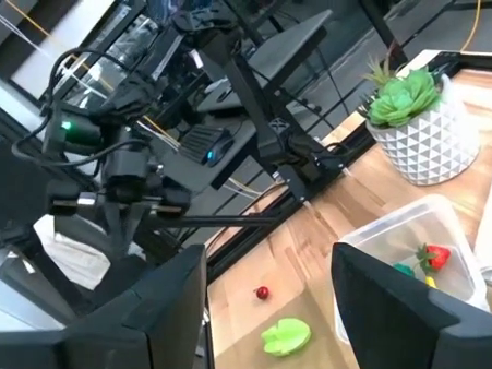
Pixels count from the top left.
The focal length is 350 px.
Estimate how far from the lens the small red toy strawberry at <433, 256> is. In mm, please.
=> about 441 millimeters
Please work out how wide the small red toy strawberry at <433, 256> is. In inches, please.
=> about 1.5 inches
